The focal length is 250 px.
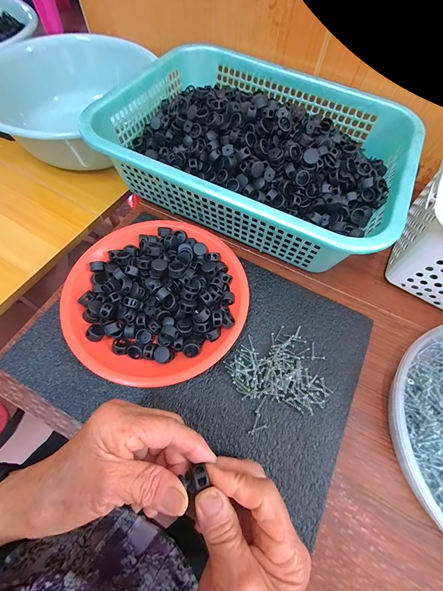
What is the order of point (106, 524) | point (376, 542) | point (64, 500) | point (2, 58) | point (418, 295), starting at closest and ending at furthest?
point (64, 500) < point (376, 542) < point (106, 524) < point (418, 295) < point (2, 58)

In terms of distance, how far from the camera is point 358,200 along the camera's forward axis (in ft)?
0.995

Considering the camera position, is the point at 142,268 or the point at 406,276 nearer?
the point at 142,268

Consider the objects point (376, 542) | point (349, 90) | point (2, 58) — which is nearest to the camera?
point (376, 542)

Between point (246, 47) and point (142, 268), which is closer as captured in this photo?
point (142, 268)

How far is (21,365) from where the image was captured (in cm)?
25.6

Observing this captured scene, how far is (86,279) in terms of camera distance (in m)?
0.286

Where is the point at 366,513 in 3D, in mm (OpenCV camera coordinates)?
(134, 200, 233)

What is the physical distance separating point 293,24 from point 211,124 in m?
0.217

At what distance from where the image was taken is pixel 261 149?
28.5cm

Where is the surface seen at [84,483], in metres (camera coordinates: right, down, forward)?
(-0.082, 0.111, 0.150)

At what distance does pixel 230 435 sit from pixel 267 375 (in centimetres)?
6.8

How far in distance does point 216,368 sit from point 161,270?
120mm

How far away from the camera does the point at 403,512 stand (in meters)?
0.237

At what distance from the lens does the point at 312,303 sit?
312 mm

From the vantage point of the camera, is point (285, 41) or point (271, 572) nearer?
point (271, 572)

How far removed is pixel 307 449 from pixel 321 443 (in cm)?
1.5

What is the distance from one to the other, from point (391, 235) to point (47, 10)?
2.543m

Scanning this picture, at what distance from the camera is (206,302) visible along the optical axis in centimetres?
26.1

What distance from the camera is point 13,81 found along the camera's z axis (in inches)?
17.86

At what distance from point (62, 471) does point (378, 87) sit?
57.0 cm

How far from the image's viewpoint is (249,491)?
0.562 feet

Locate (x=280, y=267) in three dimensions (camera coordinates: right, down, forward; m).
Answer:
(0.080, -0.038, 0.344)
